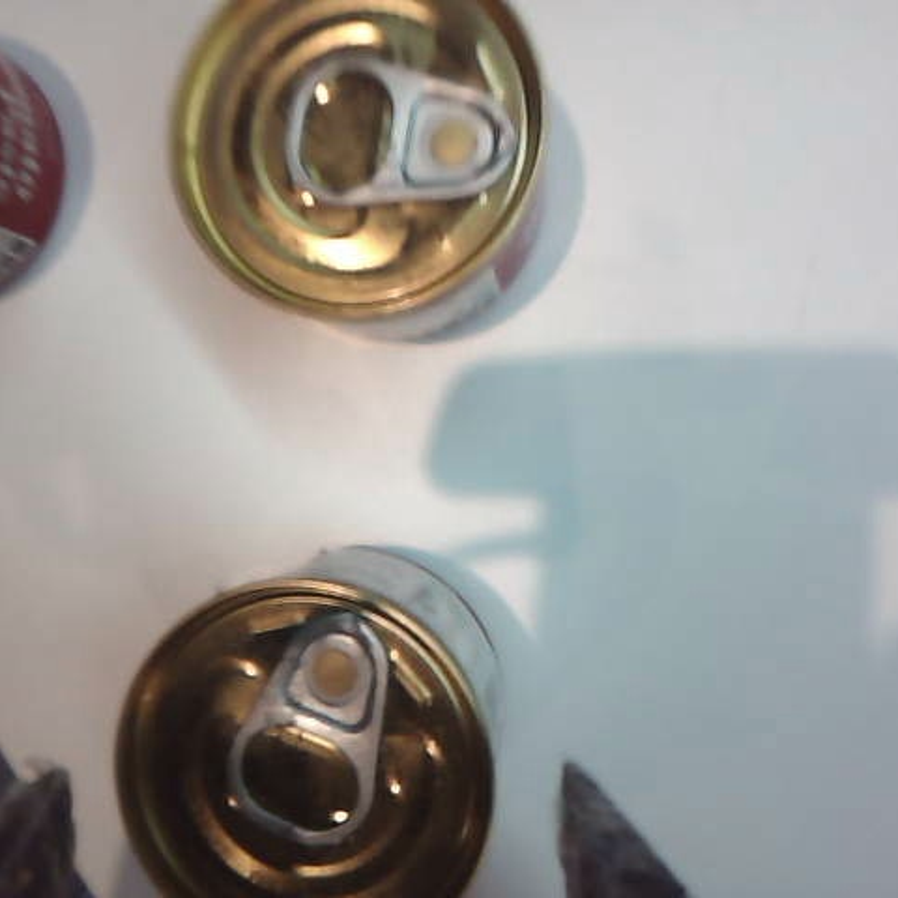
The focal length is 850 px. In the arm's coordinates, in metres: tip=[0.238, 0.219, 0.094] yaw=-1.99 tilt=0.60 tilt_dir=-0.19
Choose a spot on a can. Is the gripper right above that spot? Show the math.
Can: at (307, 743)
Where the gripper would land: (363, 717)
Gap right in the image ≈ -0.008 m
Gap up in the image ≈ -0.005 m
Image right, in the arm's axes = (cos(yaw), sin(yaw)) = (cos(-1.99), sin(-1.99)) = (-0.407, -0.913)
Image up, in the arm's axes = (-sin(yaw), cos(yaw)) = (0.913, -0.407)
Move = gap right × image right + gap up × image up = -0.008 × (-0.407, -0.913) + (-0.005) × (0.913, -0.407) = (-0.001, 0.009) m
Goal = tip + move = (0.238, 0.219) + (-0.001, 0.009) = (0.237, 0.228) m
Length of the move = √((-0.001)² + 0.009²) = 0.009 m
Lined up (within 0.02 m)? 0.009 < 0.02, so yes
